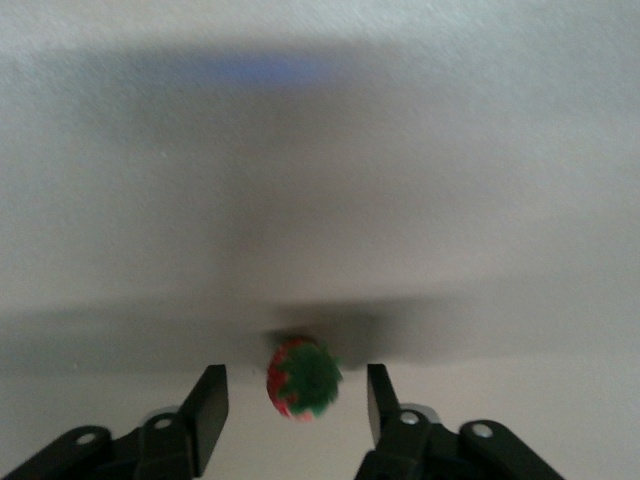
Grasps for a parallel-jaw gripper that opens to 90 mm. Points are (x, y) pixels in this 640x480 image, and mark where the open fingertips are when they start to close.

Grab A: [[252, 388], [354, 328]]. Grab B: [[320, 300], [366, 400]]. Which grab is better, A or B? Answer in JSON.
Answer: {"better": "A", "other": "slips"}

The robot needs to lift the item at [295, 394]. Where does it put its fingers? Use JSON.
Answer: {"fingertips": [[245, 357], [366, 368]]}

